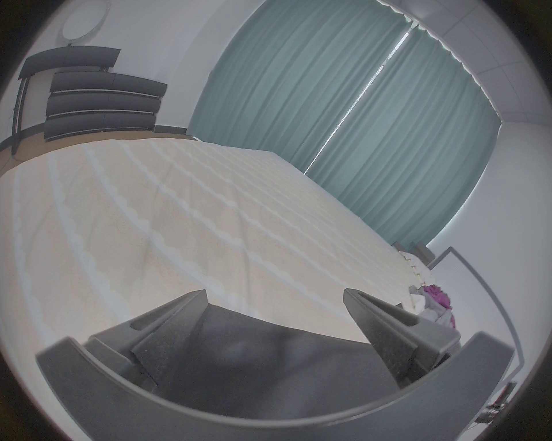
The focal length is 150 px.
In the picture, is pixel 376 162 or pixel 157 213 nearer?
pixel 157 213

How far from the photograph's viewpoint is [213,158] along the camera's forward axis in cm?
39.6

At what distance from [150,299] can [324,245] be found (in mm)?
350

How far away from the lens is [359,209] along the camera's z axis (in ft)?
4.47

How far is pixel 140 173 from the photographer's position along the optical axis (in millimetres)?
193

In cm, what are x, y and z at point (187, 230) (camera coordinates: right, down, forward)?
(-11.4, 1.3, 17.7)

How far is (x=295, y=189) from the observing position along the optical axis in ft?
1.97

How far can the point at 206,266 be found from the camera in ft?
0.51

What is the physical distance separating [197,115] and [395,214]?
263.6 cm

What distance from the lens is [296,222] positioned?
36.5cm

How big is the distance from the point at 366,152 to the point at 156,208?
1544 mm

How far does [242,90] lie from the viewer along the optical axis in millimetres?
1319

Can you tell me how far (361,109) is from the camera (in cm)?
104.8

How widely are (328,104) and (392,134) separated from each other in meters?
0.66

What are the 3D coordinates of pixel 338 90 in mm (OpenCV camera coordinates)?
(604, -1236, 1068)

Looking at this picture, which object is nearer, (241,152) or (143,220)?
(143,220)

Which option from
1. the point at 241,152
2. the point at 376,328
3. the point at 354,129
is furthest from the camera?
the point at 354,129

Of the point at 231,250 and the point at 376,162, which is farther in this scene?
the point at 376,162

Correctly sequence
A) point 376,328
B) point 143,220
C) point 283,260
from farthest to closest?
point 283,260 > point 143,220 > point 376,328

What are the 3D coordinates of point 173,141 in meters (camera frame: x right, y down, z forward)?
(-0.289, -0.226, 0.342)

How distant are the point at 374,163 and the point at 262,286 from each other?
4.934ft

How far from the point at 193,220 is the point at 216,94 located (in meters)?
2.03

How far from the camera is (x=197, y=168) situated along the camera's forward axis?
0.31 meters
